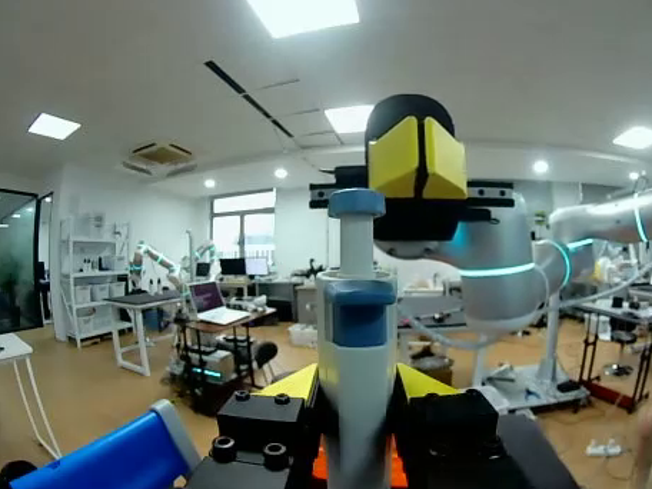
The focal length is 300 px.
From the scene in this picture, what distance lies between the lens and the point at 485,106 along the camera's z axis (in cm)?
254.8

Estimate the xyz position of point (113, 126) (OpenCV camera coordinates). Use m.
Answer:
(-2.350, -1.286, 2.536)

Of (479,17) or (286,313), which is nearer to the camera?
(479,17)

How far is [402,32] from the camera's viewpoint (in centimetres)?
164.9

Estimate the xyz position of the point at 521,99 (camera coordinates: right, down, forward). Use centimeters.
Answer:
(184.3, -144.1, 224.9)

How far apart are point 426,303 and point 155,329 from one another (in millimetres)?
4116

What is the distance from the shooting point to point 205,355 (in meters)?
2.439

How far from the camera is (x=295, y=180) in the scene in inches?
213.32

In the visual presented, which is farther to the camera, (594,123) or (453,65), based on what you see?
(594,123)

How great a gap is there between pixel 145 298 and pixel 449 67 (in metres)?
3.674

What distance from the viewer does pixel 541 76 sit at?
179.4 cm

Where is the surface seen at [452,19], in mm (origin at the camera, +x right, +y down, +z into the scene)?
(764, -1468, 1429)

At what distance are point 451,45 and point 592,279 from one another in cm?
380.9

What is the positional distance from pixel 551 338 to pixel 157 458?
257.9 cm

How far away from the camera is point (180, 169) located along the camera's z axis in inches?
171.76

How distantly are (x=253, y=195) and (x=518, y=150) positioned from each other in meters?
4.833

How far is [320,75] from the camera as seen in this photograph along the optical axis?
2.238 meters

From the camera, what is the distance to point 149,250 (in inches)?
93.88

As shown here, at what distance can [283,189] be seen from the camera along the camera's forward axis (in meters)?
5.862

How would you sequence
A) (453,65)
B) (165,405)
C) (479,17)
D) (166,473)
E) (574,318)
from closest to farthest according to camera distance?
(166,473) → (165,405) → (479,17) → (453,65) → (574,318)

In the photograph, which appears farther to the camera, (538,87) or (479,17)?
(538,87)

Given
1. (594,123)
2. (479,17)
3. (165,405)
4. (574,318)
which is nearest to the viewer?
(165,405)

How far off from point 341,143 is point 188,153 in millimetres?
2115
